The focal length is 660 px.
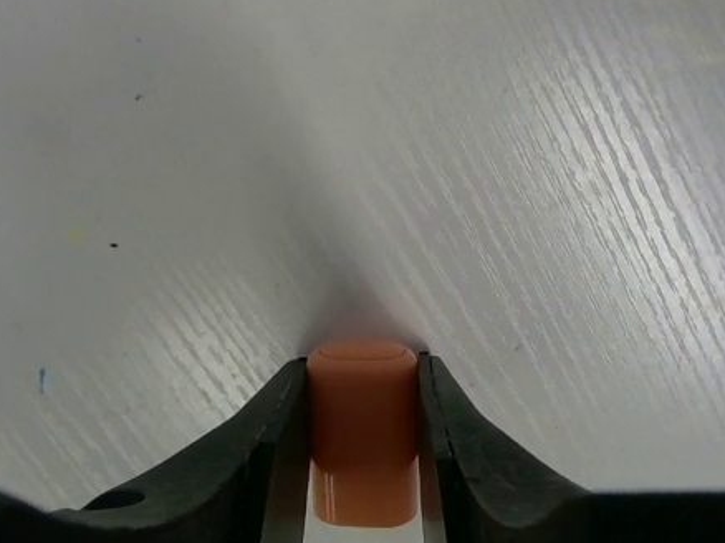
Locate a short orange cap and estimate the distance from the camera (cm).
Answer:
[363,441], 13.4 cm

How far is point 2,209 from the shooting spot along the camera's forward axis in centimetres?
14.4

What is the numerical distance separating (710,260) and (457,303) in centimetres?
5.7

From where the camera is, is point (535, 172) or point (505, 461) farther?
point (535, 172)

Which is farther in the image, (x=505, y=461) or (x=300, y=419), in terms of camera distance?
(x=300, y=419)

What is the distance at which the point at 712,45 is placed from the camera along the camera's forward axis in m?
0.131

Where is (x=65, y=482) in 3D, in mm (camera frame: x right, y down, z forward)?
(-72, 51, 159)

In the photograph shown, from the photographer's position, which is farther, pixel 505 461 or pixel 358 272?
pixel 358 272

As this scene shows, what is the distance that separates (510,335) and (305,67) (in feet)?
0.240

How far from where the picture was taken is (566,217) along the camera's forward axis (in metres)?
0.140

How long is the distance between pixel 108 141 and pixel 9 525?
11.7 cm

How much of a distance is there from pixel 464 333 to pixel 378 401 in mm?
28

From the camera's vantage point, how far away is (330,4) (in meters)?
0.132

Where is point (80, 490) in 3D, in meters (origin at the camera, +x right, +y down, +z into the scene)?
(-0.069, 0.053, 0.160)

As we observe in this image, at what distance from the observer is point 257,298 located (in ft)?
0.482

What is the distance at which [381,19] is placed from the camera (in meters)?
0.132

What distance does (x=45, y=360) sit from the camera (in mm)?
152

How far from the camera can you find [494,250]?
5.61 inches
